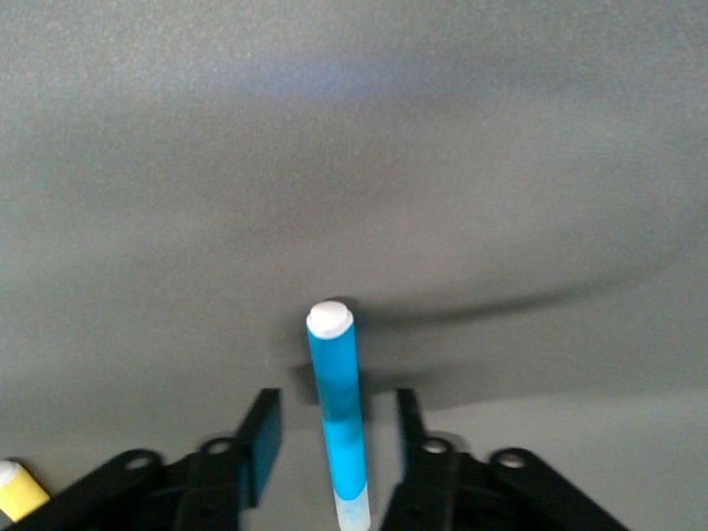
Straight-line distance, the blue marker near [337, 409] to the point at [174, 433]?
approx. 7.7 cm
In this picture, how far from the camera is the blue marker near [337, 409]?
approx. 14.6 cm
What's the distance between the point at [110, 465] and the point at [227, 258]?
approx. 6.2 cm
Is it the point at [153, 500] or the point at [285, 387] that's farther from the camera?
the point at [285, 387]
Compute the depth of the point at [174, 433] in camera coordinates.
approx. 17.5 cm
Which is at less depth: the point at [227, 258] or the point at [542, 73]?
the point at [542, 73]
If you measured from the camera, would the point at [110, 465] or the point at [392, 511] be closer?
the point at [392, 511]
